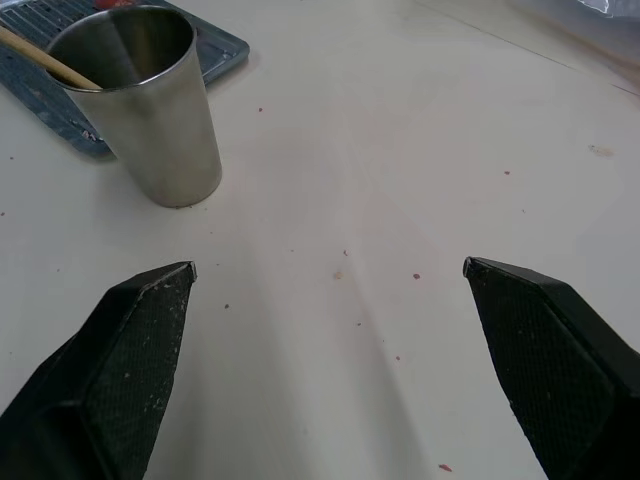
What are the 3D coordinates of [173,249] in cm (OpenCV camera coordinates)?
(-7.9, 0.6, 22.7)

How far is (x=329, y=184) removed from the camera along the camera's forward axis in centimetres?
24.9

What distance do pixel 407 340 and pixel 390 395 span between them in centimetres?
2.8

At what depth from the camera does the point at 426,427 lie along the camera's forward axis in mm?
168

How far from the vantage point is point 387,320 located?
0.647ft

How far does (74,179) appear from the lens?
0.847 feet

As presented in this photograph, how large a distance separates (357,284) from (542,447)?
141 mm

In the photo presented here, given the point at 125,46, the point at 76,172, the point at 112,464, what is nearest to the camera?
the point at 112,464

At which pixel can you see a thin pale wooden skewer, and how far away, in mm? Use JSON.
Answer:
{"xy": [39, 58], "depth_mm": 167}

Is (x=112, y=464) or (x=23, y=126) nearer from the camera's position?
(x=112, y=464)

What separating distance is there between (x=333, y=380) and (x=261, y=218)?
0.103 meters

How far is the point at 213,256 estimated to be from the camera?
22.4cm

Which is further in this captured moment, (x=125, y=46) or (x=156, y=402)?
(x=125, y=46)

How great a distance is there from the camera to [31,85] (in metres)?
0.302

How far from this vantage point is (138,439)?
0.068 meters

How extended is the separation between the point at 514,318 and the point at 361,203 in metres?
0.165

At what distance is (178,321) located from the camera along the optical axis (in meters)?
0.092

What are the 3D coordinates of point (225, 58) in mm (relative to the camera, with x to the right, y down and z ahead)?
(-67, -143, 310)
